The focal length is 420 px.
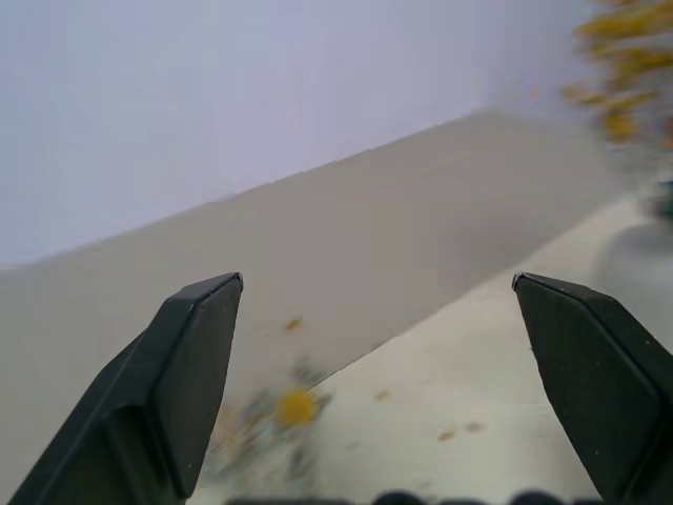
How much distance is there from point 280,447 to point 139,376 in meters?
0.272

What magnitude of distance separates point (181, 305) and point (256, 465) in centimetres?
26.3

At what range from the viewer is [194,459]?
7.2cm

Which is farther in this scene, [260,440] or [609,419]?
[260,440]

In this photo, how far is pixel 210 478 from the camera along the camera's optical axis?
0.971 feet

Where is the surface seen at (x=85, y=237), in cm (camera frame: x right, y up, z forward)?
(-31.7, 2.3, 52.0)

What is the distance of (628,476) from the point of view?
0.066 metres

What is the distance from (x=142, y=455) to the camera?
0.206ft

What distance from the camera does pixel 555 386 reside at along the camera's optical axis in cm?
8.6

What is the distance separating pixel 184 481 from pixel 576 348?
0.246 ft

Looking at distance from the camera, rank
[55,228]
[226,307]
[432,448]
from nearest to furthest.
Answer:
1. [226,307]
2. [432,448]
3. [55,228]

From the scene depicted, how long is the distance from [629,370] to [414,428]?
0.882ft

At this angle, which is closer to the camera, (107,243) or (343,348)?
(343,348)

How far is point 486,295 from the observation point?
44.0 cm

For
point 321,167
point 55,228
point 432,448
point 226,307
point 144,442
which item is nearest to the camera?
point 144,442

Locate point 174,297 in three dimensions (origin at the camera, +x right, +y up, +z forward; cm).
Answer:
(-3.1, -0.8, 8.0)

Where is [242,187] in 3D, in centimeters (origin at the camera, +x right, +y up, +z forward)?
(-13.6, 9.8, 60.4)

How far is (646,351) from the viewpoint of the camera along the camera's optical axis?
6.7cm

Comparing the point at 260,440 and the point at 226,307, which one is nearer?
the point at 226,307

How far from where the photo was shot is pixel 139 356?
0.065 metres

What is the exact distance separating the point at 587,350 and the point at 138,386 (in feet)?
0.253

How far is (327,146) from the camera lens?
65.2cm

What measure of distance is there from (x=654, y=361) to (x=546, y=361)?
0.086ft
